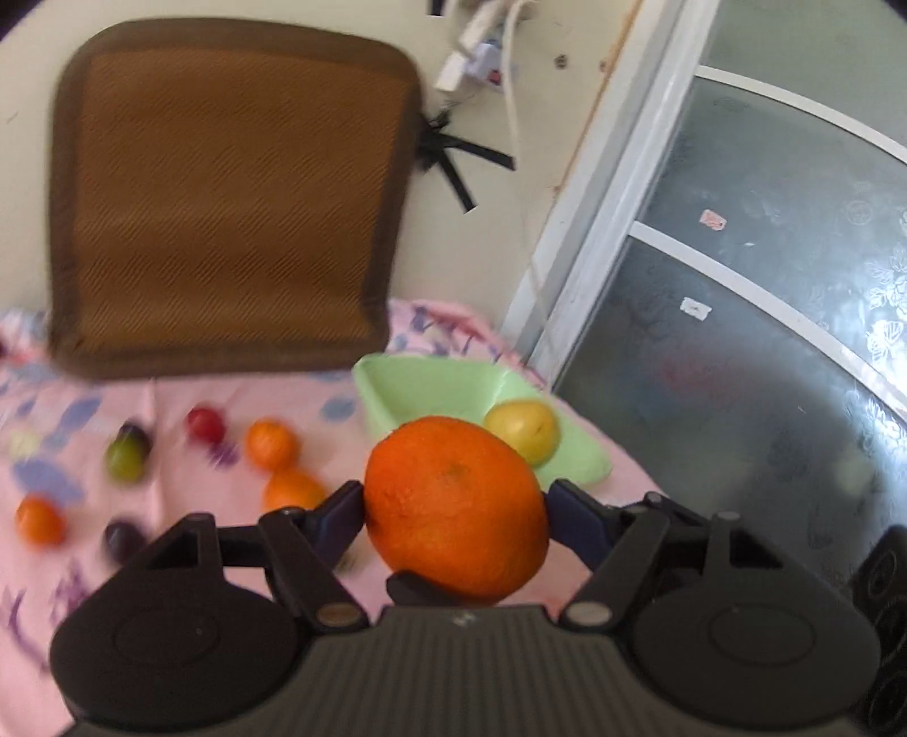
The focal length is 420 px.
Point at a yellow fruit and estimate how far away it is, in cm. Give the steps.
Position in the image: (522, 430)
Edge pixels: (500, 402), (557, 450)
Size in the image = √((557 − 500)² + (450 − 402)²) = 75 px
Actual size ≈ 6.1 cm
Distance = focal length × actual size ÷ size in the image = 420 × 6.1 ÷ 75 = 34.2 cm
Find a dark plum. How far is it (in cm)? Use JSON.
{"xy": [122, 539], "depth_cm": 14.3}
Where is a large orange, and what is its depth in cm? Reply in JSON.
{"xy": [457, 505], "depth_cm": 10.7}
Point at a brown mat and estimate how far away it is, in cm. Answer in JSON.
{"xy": [227, 193], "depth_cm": 31.3}
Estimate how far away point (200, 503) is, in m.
0.206
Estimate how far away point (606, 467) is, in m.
0.308
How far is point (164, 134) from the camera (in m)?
0.244
